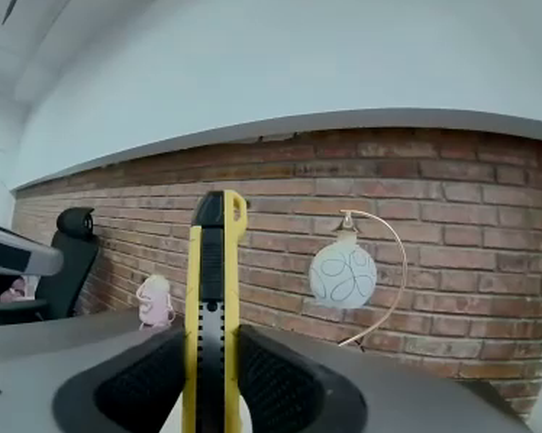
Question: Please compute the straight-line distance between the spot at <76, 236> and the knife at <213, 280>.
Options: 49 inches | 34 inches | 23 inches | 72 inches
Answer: 49 inches

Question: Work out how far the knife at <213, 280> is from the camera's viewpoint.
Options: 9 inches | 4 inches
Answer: 4 inches

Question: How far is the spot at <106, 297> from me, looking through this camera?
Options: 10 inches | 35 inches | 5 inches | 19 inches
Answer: 35 inches

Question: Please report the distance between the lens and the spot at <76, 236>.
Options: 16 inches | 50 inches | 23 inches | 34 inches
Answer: 34 inches

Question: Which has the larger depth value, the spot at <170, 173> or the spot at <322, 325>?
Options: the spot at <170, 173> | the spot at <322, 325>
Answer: the spot at <170, 173>

